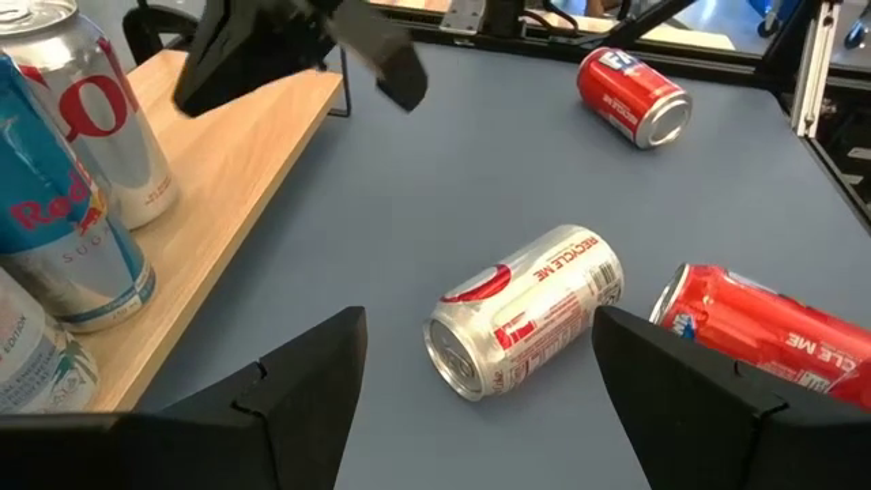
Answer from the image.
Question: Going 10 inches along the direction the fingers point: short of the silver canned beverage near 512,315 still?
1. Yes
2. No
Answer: 2

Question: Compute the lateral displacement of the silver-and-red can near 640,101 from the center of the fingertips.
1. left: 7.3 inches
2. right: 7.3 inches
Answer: 2

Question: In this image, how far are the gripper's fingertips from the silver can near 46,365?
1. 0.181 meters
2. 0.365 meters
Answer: 1

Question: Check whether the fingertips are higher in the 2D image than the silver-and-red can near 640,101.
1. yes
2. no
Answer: 2

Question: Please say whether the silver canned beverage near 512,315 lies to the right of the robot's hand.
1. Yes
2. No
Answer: 1

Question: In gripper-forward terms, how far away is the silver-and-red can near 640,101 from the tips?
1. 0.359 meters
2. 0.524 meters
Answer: 1

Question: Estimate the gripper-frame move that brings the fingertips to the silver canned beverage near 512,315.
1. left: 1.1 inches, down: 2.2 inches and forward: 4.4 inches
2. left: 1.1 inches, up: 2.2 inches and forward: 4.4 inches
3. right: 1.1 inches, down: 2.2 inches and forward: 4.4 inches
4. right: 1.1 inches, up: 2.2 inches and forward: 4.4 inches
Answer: 3

